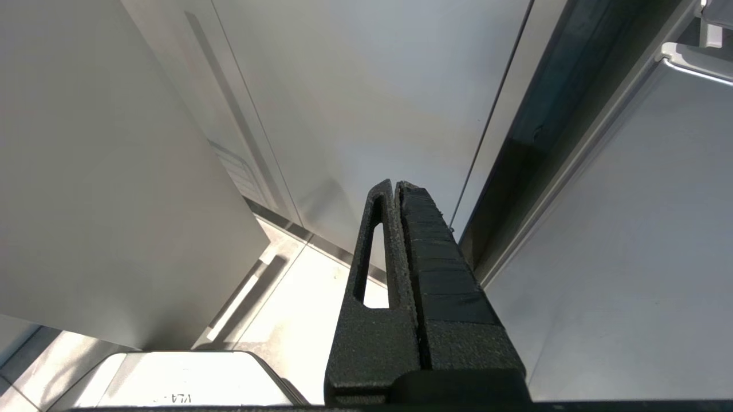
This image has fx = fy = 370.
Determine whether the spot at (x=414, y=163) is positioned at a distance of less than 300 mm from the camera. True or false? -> false
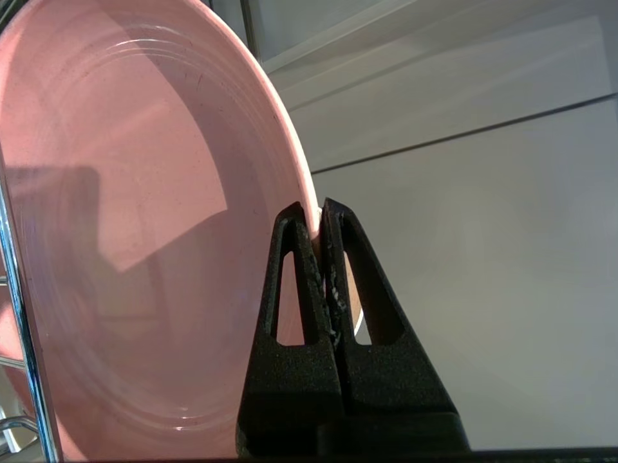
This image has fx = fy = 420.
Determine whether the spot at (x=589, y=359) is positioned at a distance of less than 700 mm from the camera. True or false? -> true
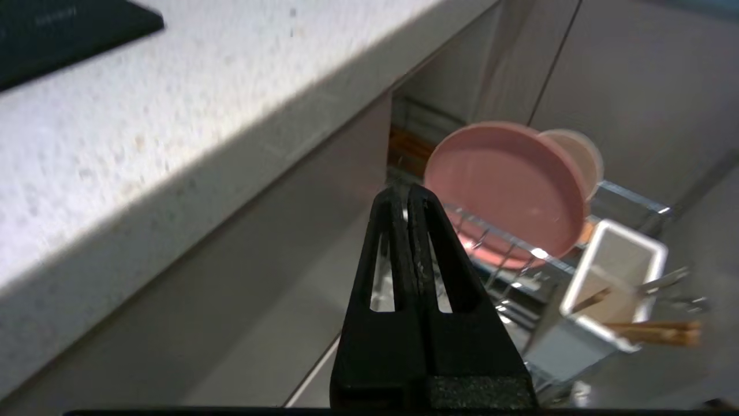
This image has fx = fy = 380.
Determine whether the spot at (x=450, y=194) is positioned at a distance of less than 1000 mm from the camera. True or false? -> true
